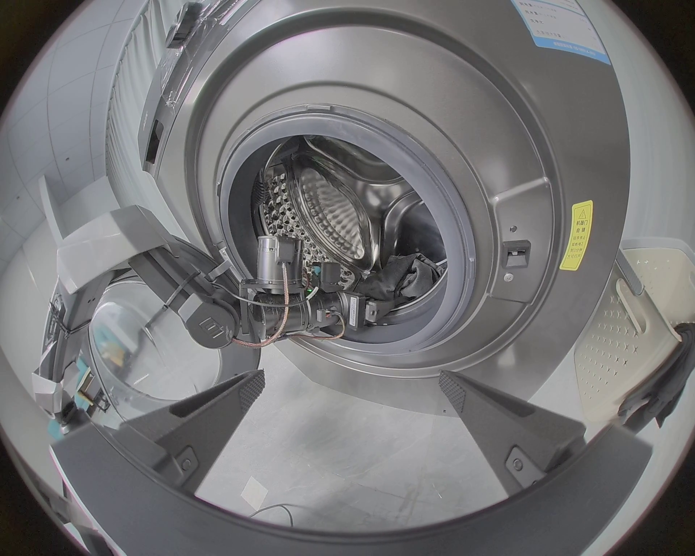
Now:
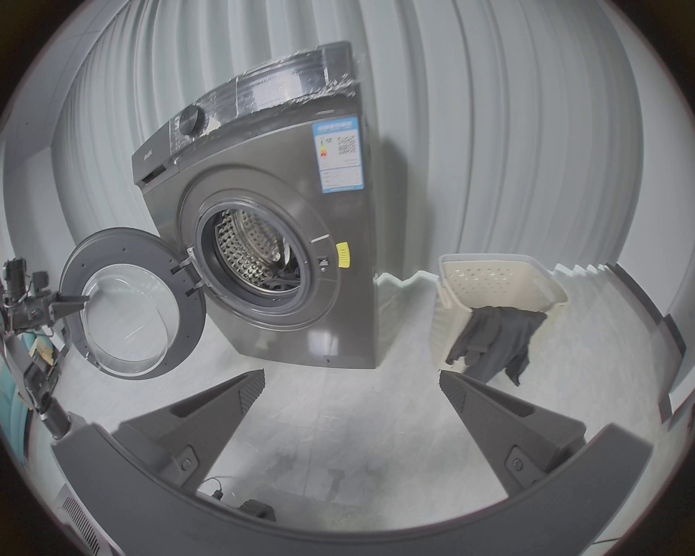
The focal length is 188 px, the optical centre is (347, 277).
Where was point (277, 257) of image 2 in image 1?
[360, 254]
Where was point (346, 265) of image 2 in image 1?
[575, 265]
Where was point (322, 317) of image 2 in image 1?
[463, 367]
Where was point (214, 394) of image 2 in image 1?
on the gripper
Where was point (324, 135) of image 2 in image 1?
out of view
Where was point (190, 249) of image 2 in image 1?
[223, 249]
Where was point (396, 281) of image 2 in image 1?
hidden
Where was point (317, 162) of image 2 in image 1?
out of view
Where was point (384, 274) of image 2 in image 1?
hidden
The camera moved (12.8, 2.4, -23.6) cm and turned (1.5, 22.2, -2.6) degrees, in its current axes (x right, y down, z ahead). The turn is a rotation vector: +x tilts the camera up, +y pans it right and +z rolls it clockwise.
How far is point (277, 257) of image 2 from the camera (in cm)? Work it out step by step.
Same point in image 1: (360, 254)
Lens distortion: small
Corrected for the turn = (360, 254) rotated by (-1.5, -22.2, 2.6) degrees = (286, 257)
Disparity in x = 286 - 277 = 9 px, too small to triangulate
Depth by eye ≈ 76.3 cm
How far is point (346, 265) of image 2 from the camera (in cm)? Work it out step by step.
Same point in image 1: (575, 265)
Lens distortion: too large to triangulate
Depth by eye ≈ 38.0 cm
